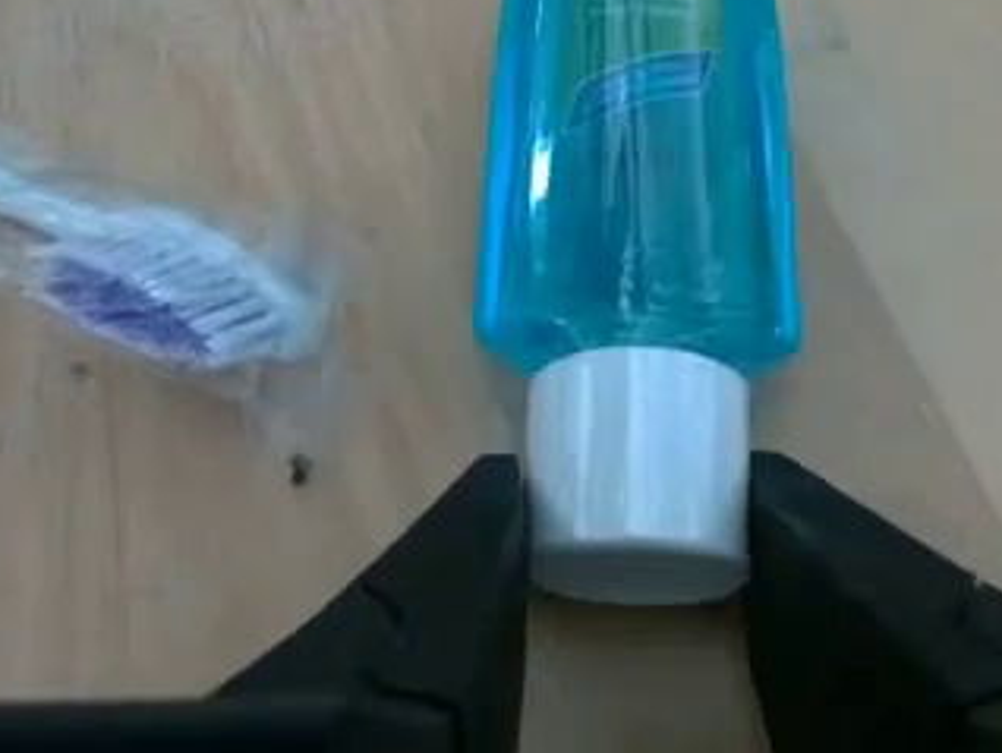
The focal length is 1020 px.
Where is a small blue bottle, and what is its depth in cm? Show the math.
Position in the image: (638, 310)
Edge pixels: (483, 239), (792, 239)
Apparent span = 792 - 483 = 309 px
Physical span ≈ 3.3 cm
Depth = focal length · physical span / apparent span = 1020 · 3.3 / 309 = 10.9 cm
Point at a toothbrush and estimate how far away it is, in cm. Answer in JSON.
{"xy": [140, 272], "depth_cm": 11.3}
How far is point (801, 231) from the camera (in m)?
0.13
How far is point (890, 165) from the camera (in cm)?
13.2
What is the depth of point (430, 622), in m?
0.07
